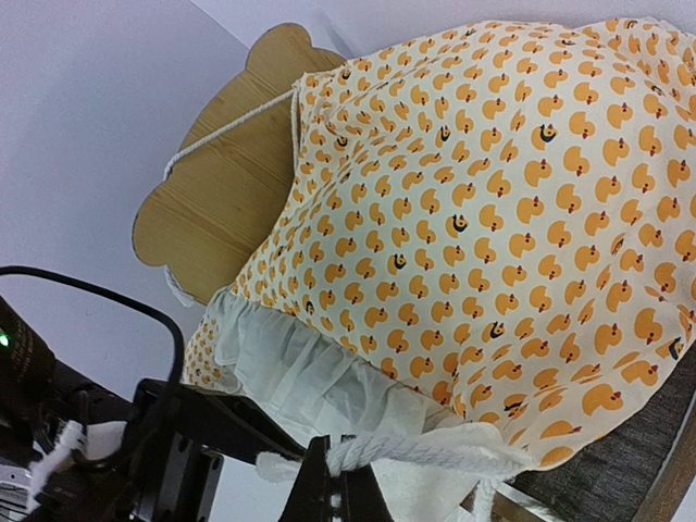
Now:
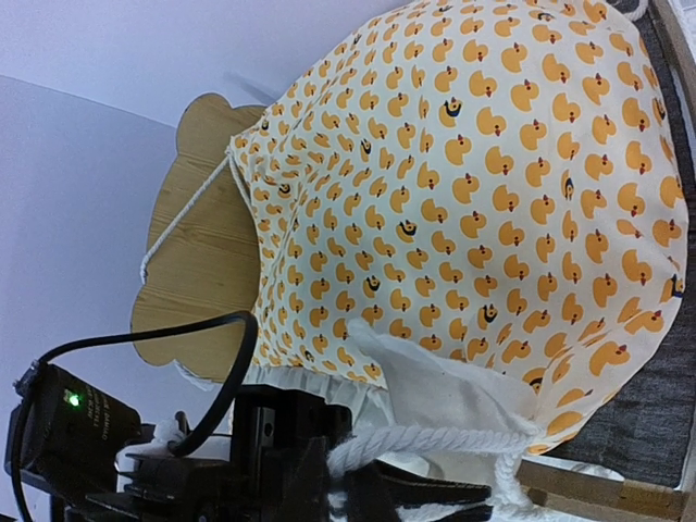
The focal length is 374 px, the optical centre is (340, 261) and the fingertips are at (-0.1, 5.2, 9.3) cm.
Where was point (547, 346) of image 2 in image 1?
[537, 376]
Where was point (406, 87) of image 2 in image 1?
[507, 96]
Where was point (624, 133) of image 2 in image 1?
[685, 220]
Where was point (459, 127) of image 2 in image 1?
[546, 153]
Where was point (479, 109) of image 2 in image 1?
[570, 145]
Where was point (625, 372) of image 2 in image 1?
[615, 418]
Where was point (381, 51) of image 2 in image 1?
[493, 53]
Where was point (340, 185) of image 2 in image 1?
[406, 159]
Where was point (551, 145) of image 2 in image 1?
[618, 205]
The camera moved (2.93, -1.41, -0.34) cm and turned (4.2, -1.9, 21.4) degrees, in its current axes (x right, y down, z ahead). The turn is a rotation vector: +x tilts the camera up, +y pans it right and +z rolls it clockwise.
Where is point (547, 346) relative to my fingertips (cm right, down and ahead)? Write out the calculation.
Match in image 1: (537, 376)
Lens distortion: too large to triangulate
Depth by eye: about 18.4 cm
Right of the camera: about 11.6 cm
Down from the camera: about 4.7 cm
From the fingertips = (right, down, depth) - fingertips = (11.6, 4.7, 18.4) - (-0.1, 5.2, 9.3) = (11.7, -0.5, 9.1) cm
If I closed now, would that point be between the fingertips? no
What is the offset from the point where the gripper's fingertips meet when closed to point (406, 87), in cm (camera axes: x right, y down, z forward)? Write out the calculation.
Match in image 1: (507, 96)
Lens distortion: too large to triangulate
Depth by eye: about 22.4 cm
Right of the camera: about 4.3 cm
Down from the camera: about -11.4 cm
From the fingertips = (right, down, depth) - fingertips = (4.3, -11.4, 22.4) - (-0.1, 5.2, 9.3) = (4.4, -16.6, 13.1) cm
If I closed now, would that point be between the fingertips? no
